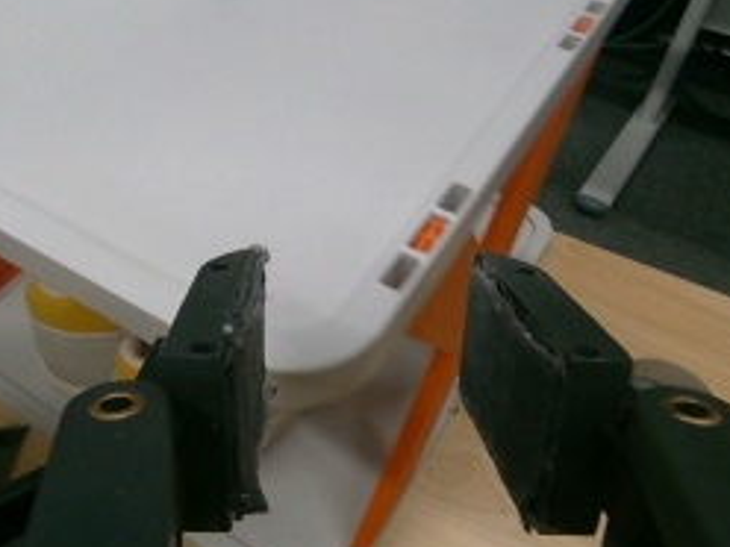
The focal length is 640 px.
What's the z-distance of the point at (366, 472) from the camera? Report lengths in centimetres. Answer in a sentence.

The point at (366, 472) sits about 27.2 centimetres away.

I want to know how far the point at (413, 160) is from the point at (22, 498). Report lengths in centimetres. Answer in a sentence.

That's roughly 11.7 centimetres.

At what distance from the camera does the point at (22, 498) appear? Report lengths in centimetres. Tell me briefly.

Depth: 6.4 centimetres.

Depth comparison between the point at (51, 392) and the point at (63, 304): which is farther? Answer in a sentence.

The point at (51, 392) is further.

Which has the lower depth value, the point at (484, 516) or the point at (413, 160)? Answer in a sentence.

The nearer one is the point at (413, 160).

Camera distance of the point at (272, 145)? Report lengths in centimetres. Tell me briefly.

Depth: 16.1 centimetres.

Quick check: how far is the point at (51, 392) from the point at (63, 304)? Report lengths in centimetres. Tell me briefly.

About 7.1 centimetres.

